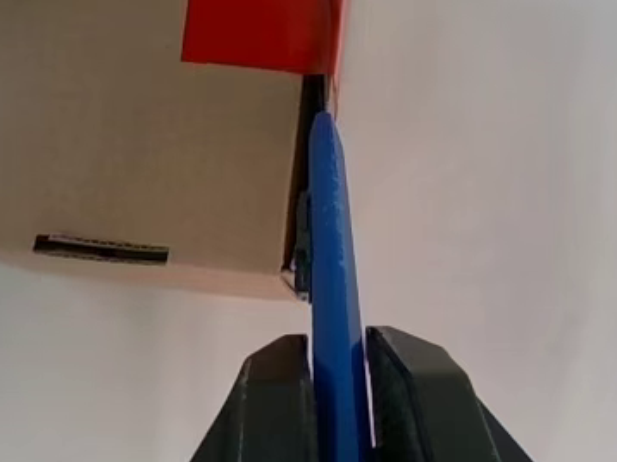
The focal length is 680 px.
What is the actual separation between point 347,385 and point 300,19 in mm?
95

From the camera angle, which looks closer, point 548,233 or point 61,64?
point 61,64

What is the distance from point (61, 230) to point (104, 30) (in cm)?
4.5

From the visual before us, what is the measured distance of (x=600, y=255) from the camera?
0.21m

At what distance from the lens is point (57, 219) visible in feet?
0.49

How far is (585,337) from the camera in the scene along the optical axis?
0.21 m

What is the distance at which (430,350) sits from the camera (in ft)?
0.27

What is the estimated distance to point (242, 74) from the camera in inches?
5.87

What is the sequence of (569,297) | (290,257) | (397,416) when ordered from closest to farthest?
(397,416), (290,257), (569,297)

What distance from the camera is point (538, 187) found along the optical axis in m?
0.22

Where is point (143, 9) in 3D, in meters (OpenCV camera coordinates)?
(-0.036, -0.048, 0.155)

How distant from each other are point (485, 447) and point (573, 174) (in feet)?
0.56

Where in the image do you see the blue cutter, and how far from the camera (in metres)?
(335, 350), 0.084 metres

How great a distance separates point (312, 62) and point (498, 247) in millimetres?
98

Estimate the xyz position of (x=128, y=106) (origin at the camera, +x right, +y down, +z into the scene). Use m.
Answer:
(-0.039, -0.027, 0.152)

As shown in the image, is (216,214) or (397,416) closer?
(397,416)

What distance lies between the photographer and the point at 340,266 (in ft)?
0.32

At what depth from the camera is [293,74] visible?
0.484ft
